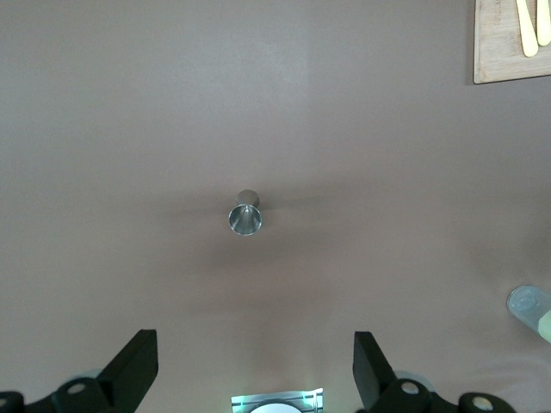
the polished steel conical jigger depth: 51.7 centimetres
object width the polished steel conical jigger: 4.5 centimetres
